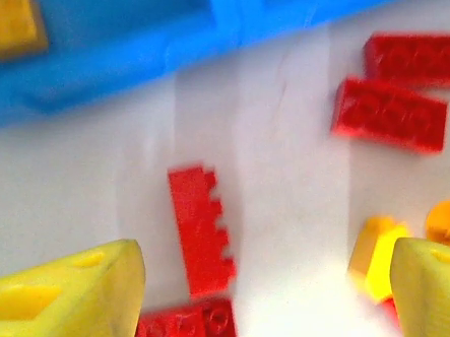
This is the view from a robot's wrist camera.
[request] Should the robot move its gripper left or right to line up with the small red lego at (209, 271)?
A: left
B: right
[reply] A
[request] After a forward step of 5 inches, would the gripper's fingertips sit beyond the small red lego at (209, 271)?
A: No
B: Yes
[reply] B
